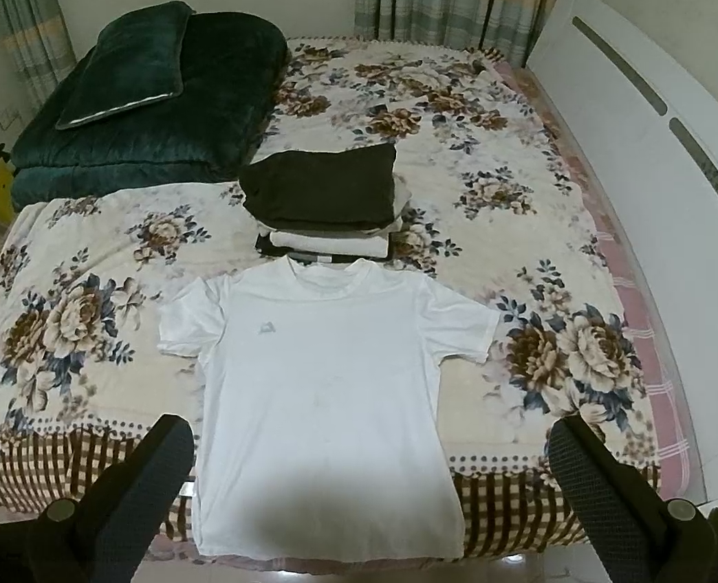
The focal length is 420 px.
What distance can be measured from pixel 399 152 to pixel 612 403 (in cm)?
85.7

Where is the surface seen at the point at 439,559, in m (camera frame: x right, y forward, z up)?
(0.139, 0.628, -0.473)

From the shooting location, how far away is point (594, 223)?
41.33 inches

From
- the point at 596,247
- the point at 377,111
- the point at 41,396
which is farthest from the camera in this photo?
the point at 377,111

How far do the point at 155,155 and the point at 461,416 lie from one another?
100.2 cm

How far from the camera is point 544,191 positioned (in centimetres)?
108.5

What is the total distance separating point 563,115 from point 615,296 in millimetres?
855

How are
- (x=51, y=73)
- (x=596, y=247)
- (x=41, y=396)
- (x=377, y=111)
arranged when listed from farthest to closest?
(x=51, y=73) > (x=377, y=111) > (x=596, y=247) > (x=41, y=396)

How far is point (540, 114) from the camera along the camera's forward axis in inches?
54.02

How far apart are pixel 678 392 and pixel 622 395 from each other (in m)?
0.192

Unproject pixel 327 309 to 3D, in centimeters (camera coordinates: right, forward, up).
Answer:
(-6.6, 86.5, -3.7)

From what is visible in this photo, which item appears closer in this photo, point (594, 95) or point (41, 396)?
point (41, 396)

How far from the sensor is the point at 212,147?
3.294 feet

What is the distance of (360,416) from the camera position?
0.733 metres

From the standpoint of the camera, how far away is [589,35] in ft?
3.901

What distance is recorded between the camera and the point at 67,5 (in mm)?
1425

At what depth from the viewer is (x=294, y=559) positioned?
2.079 ft

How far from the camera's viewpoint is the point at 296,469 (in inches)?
26.42

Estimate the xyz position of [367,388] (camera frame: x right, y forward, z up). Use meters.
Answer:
(0.015, 0.767, -0.180)

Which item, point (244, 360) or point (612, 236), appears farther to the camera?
point (612, 236)

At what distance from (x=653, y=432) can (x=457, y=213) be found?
709 millimetres

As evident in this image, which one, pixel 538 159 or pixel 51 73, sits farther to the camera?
pixel 51 73

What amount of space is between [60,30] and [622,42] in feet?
8.327
